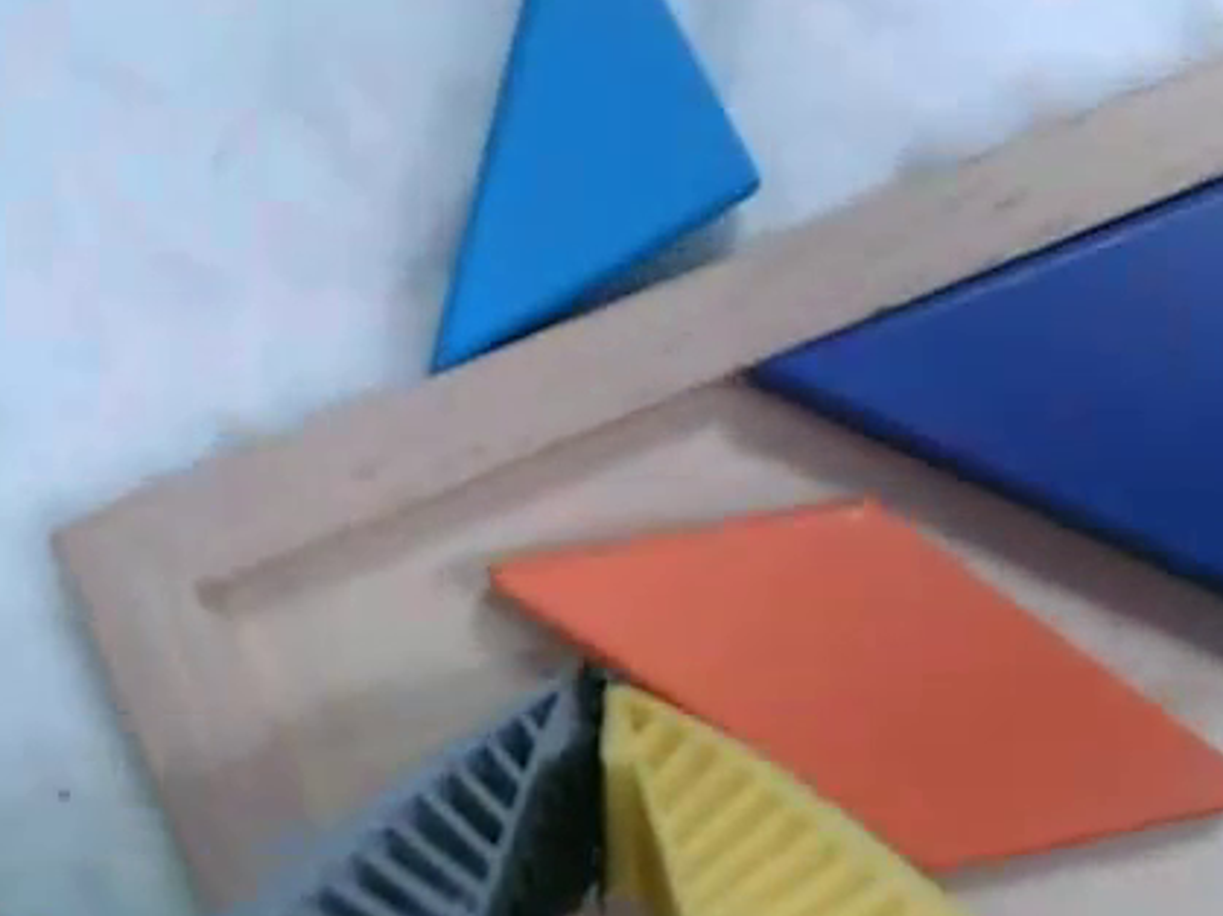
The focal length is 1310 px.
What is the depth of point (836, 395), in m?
0.12
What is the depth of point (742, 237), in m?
0.13
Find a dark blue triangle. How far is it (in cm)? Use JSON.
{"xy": [1116, 395], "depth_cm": 12.0}
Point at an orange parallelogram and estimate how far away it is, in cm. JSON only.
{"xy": [882, 669], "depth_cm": 11.9}
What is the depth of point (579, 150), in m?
0.12
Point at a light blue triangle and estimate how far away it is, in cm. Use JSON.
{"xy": [591, 118], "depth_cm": 11.5}
